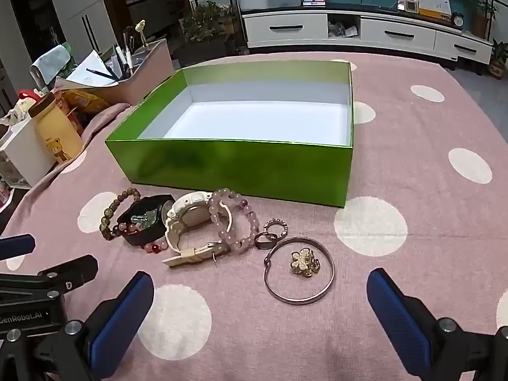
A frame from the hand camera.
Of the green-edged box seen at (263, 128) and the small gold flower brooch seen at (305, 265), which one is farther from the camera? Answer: The green-edged box is further away.
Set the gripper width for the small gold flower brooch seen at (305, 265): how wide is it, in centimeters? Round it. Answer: It's about 2 centimeters across.
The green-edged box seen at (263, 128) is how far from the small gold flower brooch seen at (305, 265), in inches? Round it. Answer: About 8 inches.
